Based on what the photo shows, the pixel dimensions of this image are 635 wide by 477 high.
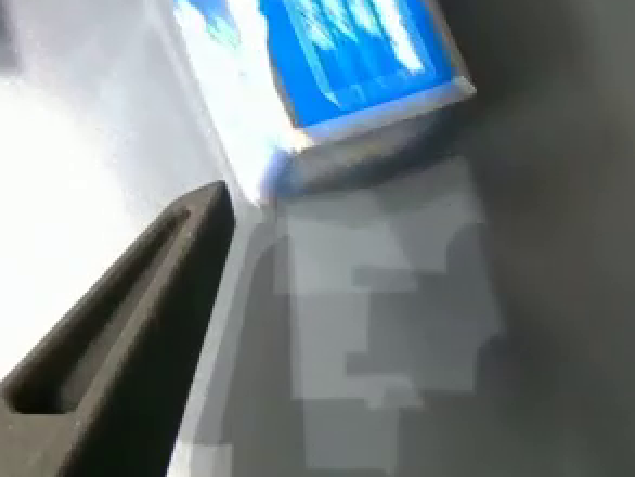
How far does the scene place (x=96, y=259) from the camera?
0.163 m

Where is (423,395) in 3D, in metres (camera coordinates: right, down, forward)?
(0.024, 0.037, 0.168)

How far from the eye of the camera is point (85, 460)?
0.080 m

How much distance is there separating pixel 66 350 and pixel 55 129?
0.288ft

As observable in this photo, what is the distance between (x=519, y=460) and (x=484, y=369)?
0.024m

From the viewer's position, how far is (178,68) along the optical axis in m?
0.173

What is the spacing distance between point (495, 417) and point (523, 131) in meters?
0.075

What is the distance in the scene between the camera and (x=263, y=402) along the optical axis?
0.527ft

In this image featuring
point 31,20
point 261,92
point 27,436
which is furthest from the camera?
point 31,20

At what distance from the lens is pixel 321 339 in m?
0.164

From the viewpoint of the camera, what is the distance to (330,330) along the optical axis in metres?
0.165

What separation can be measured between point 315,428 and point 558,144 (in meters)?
0.097

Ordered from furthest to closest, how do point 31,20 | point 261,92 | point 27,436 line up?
1. point 31,20
2. point 261,92
3. point 27,436

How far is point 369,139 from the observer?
0.148 meters

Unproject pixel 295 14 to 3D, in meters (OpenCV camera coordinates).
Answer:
(-0.004, -0.042, 0.138)

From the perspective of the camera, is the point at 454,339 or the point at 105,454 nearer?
the point at 105,454

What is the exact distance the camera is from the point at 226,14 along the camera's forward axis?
140 millimetres

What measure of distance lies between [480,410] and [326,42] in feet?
0.304

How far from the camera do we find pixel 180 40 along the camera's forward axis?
173mm

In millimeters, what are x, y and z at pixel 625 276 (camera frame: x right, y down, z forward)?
(82, 11, 185)

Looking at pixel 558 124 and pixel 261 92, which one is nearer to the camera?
pixel 261 92

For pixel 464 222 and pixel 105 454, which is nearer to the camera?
pixel 105 454

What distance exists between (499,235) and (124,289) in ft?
0.345
